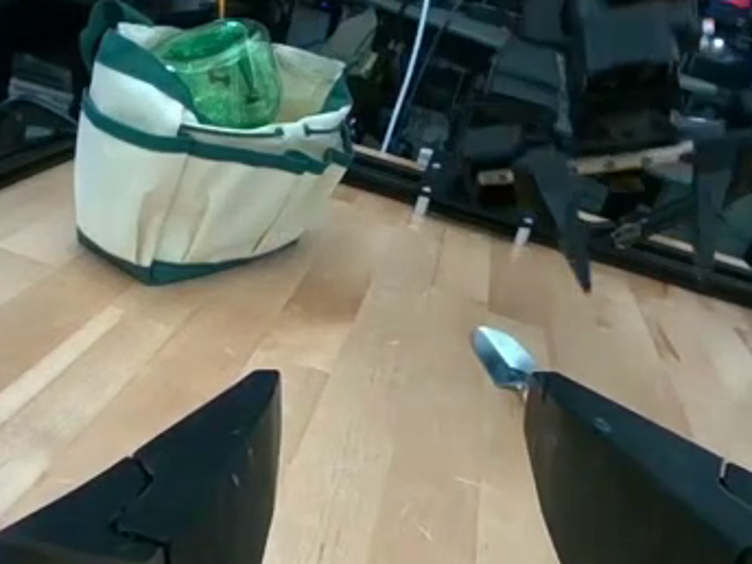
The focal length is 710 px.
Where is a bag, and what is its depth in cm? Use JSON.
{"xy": [202, 195], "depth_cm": 44.8}
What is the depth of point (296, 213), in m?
0.517
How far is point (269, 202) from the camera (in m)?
0.485
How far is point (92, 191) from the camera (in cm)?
45.2
